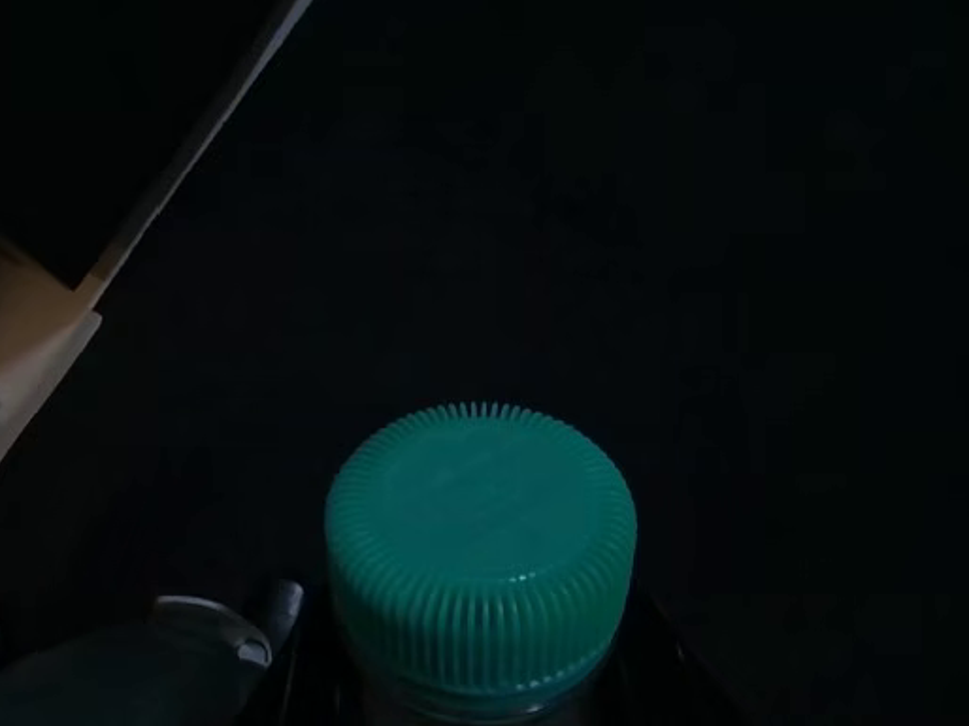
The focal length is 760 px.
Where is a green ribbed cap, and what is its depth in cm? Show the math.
Location: (481, 519)
Edges: (330, 561), (632, 561)
Apparent span = 632 − 330 = 302 px
True span ≈ 2.9 cm
Depth = focal length × true span / apparent span = 760 × 2.9 / 302 = 7.3 cm
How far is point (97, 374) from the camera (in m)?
0.60
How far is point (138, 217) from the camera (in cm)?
62.3
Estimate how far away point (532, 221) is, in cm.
61.9
